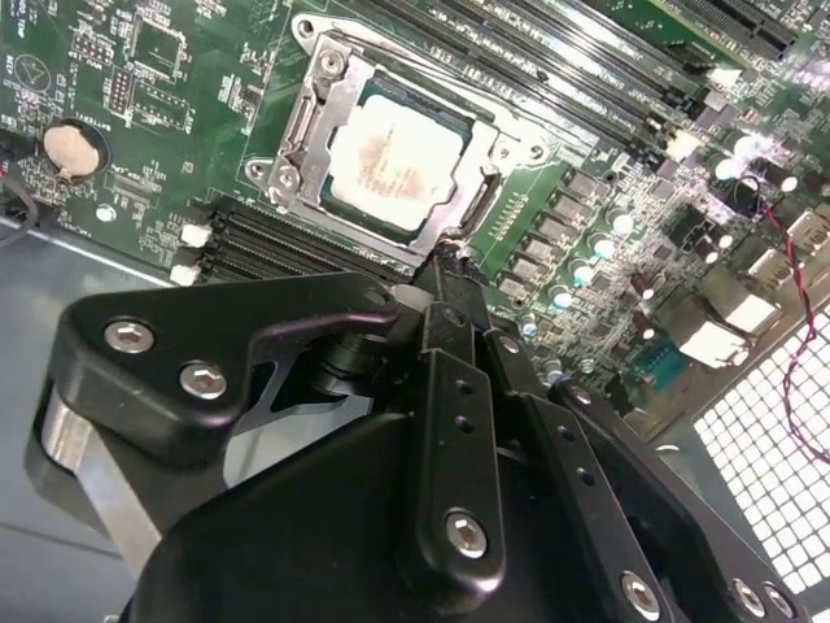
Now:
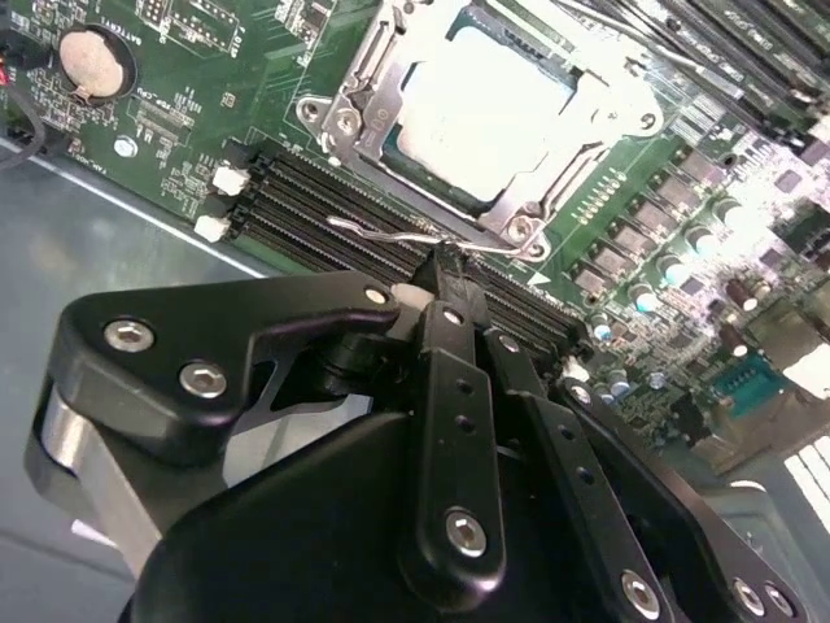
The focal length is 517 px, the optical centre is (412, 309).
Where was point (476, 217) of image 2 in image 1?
[407, 244]
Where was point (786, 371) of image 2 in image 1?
[682, 348]
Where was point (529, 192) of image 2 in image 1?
[448, 219]
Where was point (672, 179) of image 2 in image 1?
[564, 197]
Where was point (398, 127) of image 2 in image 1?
[330, 178]
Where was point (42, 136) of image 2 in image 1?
[35, 214]
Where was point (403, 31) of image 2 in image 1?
[324, 102]
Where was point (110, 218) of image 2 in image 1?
[98, 274]
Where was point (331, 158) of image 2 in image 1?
[279, 207]
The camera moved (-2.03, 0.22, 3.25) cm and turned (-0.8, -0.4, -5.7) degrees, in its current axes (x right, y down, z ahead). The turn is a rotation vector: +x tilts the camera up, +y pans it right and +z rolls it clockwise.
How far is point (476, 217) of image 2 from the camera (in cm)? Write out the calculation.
In image 1: (407, 244)
Lens distortion: small
Without the rotation = (407, 244) rotated by (0.8, 0.4, 5.7) degrees = (417, 237)
Disparity in x = 417 - 476 = -59 px
Pixels from centre = 417 - 412 = 5 px
Depth = (focal length × move right - pixels from centre × move ahead) / disparity = (517 × (-2.03) - 5 × 3.25) / (-59) = (-1049.51 - 16.25) / (-59) = -1065.76 / (-59) = 18.1 cm
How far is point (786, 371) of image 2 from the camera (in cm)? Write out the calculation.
In image 1: (682, 348)
Lens distortion: small
Without the rotation = (682, 348) rotated by (0.8, 0.4, 5.7) degrees = (681, 368)
Disparity in x = 681 - 786 = -105 px
Pixels from centre = 681 - 412 = 269 px
Depth = (focal length × move right - pixels from centre × move ahead) / disparity = (517 × (-2.03) - 269 × 3.25) / (-105) = (-1049.51 - 874.25) / (-105) = -1923.76 / (-105) = 18.3 cm
